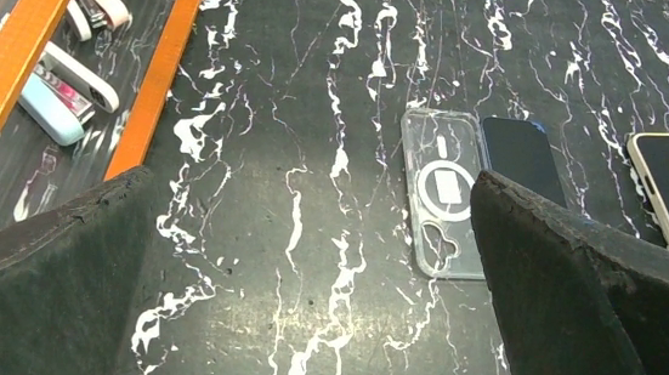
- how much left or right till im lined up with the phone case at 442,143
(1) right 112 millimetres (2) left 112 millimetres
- (1)
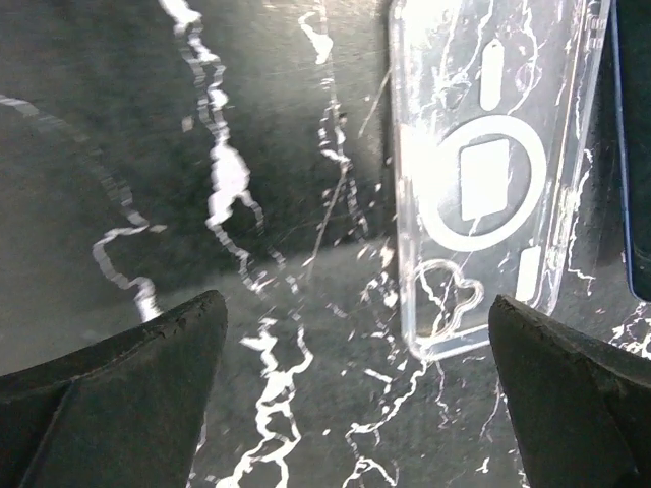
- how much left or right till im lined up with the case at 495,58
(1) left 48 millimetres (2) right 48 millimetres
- (2)
